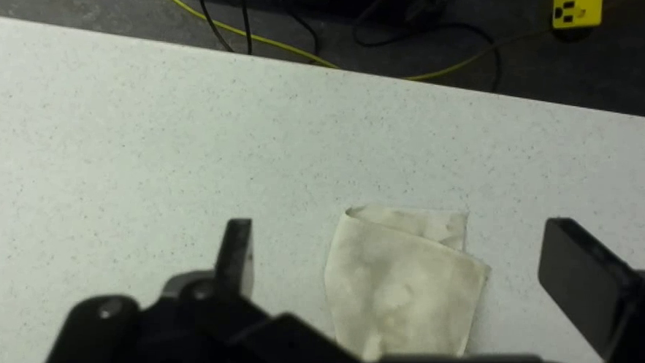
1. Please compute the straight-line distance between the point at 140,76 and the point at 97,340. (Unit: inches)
17.1
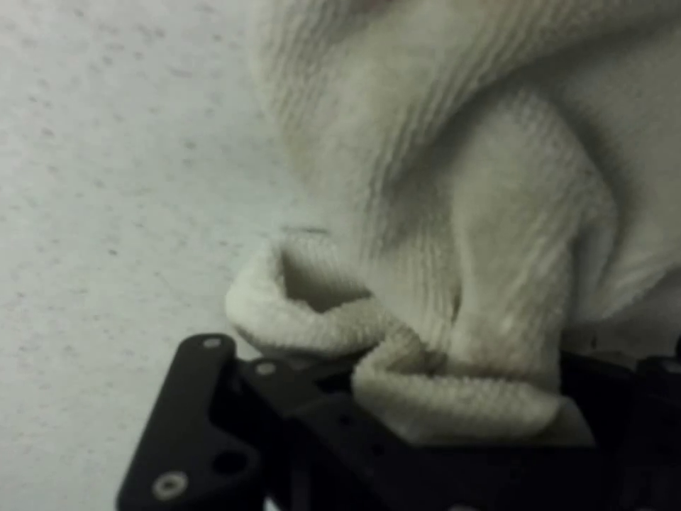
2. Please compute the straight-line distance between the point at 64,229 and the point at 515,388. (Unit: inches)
5.2
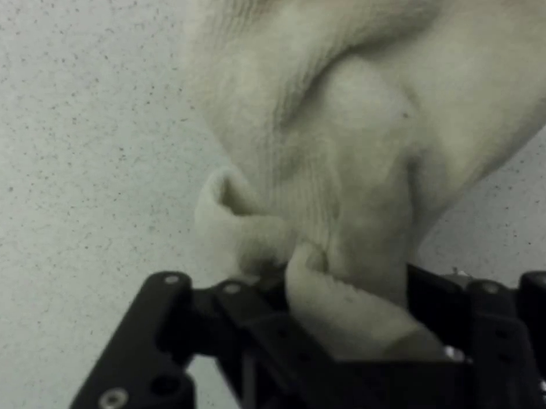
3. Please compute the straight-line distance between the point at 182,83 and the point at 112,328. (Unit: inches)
7.1
